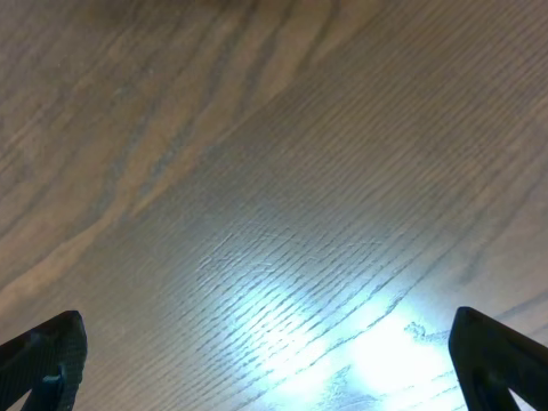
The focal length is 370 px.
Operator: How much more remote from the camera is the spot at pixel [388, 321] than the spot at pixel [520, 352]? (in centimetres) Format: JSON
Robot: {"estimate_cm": 19.3}
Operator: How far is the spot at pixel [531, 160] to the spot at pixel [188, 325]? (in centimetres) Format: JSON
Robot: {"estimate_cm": 25.7}
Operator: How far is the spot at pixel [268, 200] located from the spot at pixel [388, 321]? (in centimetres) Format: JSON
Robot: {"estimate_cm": 12.2}
